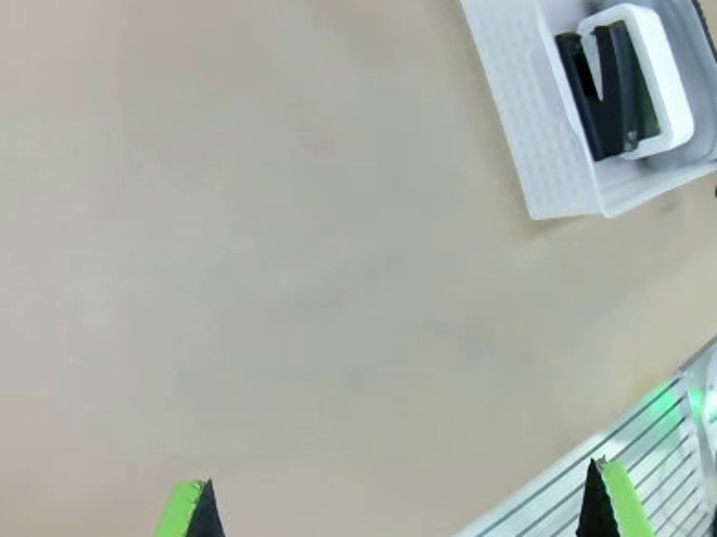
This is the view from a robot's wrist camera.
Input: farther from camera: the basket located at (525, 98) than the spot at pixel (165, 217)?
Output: Yes.
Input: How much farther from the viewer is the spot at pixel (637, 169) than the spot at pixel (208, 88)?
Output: It's 23.4 cm deeper.
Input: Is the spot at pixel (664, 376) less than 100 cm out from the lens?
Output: Yes.
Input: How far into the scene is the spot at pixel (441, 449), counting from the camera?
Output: Roughly 42.9 cm.
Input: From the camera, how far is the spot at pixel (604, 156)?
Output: 56.2 cm or so.
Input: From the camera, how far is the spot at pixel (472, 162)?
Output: The depth is 47.8 cm.
